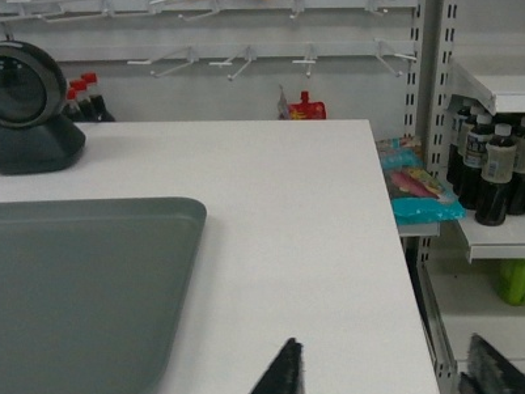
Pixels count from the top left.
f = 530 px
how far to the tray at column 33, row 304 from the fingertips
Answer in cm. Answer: 36.0 centimeters.
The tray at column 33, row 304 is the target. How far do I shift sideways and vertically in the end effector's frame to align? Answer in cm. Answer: 22.8 centimeters to the left, 16.7 centimeters down.
